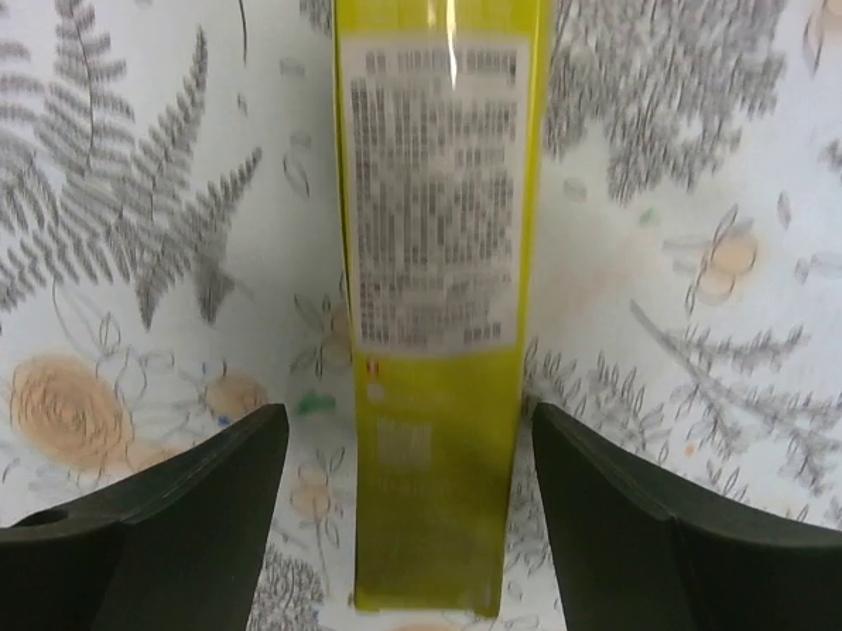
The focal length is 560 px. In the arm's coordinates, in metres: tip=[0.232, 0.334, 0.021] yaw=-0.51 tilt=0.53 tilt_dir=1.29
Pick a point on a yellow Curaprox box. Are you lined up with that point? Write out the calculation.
Yellow Curaprox box: pixel (438, 78)
Where the gripper would land: (407, 416)
Gap right in the picture ~ 0.011 m
Gap up in the picture ~ 0.079 m
Picture right, in the arm's axes = (cos(yaw), sin(yaw)) = (cos(-0.51), sin(-0.51)) = (0.873, -0.488)
Picture up, in the arm's axes = (-sin(yaw), cos(yaw)) = (0.488, 0.873)
Move = gap right * picture right + gap up * picture up = 0.011 * (0.873, -0.488) + 0.079 * (0.488, 0.873) = (0.048, 0.064) m
New position = tip + move = (0.232, 0.334) + (0.048, 0.064) = (0.280, 0.398) m
Length of the move = sqrt(0.048**2 + 0.064**2) = 0.080 m
Lined up (within 0.02 m)? 0.080 >= 0.02, so no
